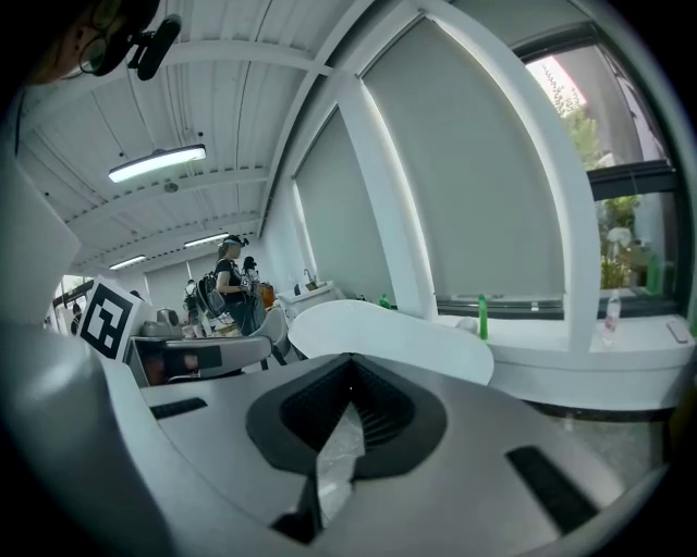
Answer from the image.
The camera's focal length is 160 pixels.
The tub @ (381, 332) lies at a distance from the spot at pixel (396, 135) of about 1.40 m.
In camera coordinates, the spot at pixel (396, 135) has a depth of 0.88 m.
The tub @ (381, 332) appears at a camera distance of 1.19 m.
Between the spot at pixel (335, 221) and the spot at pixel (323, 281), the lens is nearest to the spot at pixel (335, 221).
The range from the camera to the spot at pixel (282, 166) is 2.08 m.
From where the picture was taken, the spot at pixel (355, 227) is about 1.46 m away.
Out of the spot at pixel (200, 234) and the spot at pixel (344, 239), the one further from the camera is the spot at pixel (200, 234).
